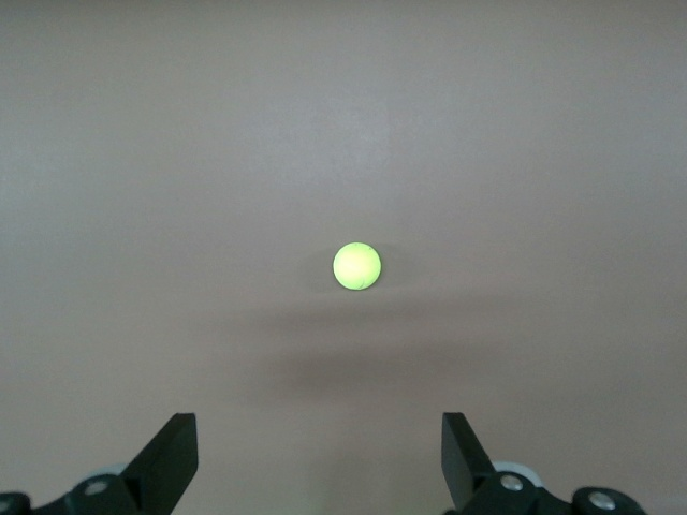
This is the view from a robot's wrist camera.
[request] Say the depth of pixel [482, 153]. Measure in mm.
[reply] Maybe 550 millimeters.
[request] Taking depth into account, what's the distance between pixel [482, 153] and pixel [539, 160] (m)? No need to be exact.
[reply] Around 0.08 meters, point to point.
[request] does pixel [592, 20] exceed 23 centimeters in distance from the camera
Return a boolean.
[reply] True
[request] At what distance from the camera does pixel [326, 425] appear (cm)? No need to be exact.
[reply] The camera is 62 centimeters from pixel [326, 425].
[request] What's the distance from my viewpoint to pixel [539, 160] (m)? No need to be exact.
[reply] Pixel [539, 160] sits about 0.55 meters away.
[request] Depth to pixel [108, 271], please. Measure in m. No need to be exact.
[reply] Estimated at 0.58 meters.
